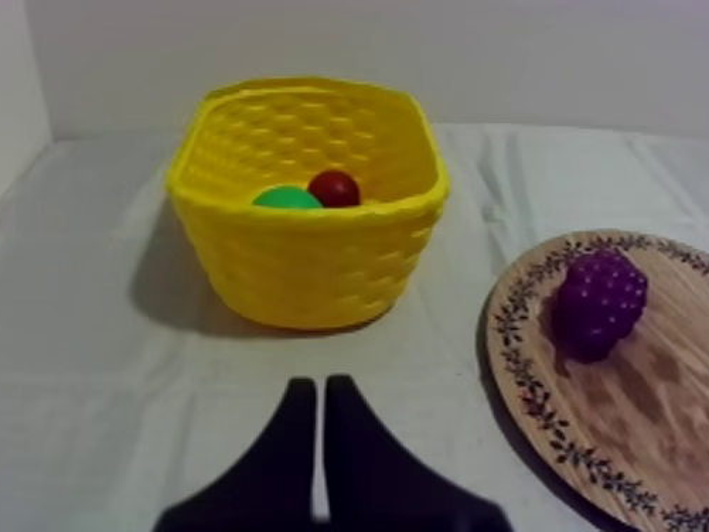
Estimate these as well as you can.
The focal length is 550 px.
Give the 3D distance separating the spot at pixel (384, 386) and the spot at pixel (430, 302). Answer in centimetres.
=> Close to 8.8 centimetres.
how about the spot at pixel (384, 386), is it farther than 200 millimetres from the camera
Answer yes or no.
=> yes
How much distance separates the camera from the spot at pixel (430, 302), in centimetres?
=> Approximately 40.8 centimetres.
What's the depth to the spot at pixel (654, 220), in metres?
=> Depth: 0.492 metres.
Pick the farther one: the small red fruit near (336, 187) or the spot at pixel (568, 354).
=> It's the small red fruit near (336, 187).
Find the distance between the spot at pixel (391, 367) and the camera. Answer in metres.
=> 0.360 metres, roughly.
